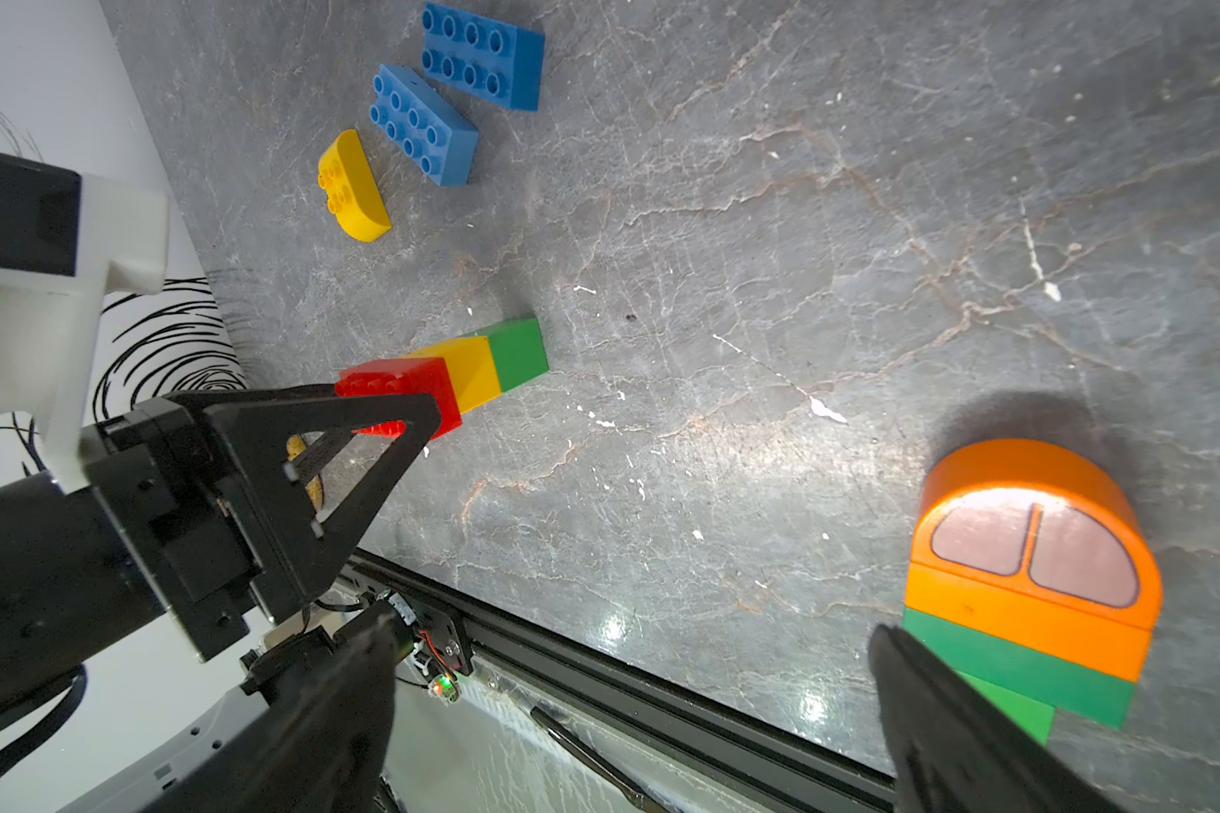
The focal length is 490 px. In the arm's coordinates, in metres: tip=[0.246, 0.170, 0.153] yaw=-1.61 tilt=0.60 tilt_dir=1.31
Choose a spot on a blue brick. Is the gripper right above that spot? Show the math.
Blue brick: at (412, 114)
Spot straight below the gripper: (827, 402)
Gap right in the image ~ -0.227 m
Gap up in the image ~ 0.115 m
Image right, in the arm's axes = (cos(yaw), sin(yaw)) = (cos(-1.61), sin(-1.61)) = (-0.039, -0.999)
Image up, in the arm's axes = (-sin(yaw), cos(yaw)) = (0.999, -0.039)
Move = gap right * image right + gap up * image up = -0.227 * (-0.039, -0.999) + 0.115 * (0.999, -0.039) = (0.124, 0.222) m
New position = tip + move = (0.246, 0.170) + (0.124, 0.222) = (0.370, 0.392) m
Length of the move = sqrt(0.124**2 + 0.222**2) = 0.254 m
Lined up (within 0.02 m)? 0.254 >= 0.02, so no
